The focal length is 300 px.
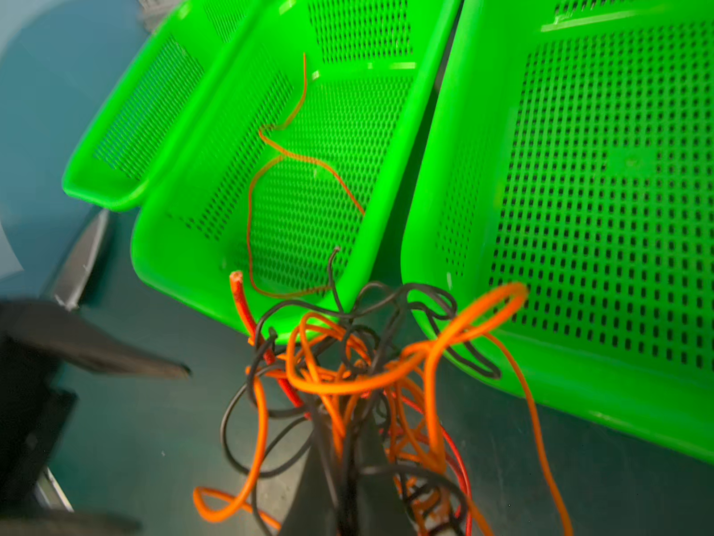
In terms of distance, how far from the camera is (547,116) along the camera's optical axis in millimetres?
291

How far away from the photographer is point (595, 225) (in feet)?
0.809

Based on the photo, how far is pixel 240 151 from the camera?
0.385m

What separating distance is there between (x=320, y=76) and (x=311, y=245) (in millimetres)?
260

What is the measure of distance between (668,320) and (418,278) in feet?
0.568

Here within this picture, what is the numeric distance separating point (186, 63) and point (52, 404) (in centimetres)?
58.3

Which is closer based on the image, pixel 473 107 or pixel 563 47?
pixel 473 107

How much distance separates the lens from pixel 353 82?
0.408 m

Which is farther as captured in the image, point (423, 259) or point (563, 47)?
point (563, 47)

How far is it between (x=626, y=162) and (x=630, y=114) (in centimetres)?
4.6

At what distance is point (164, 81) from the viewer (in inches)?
19.71

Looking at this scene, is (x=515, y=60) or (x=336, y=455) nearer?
(x=336, y=455)

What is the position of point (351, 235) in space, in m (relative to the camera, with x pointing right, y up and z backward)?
(-0.007, 0.034, -0.322)

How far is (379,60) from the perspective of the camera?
0.384m

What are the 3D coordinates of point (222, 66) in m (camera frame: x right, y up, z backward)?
(-0.166, 0.231, -0.346)

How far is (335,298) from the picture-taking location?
0.199 meters

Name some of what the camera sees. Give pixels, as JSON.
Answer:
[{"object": "thin orange cable", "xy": [305, 159]}]

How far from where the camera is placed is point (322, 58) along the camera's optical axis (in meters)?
0.413
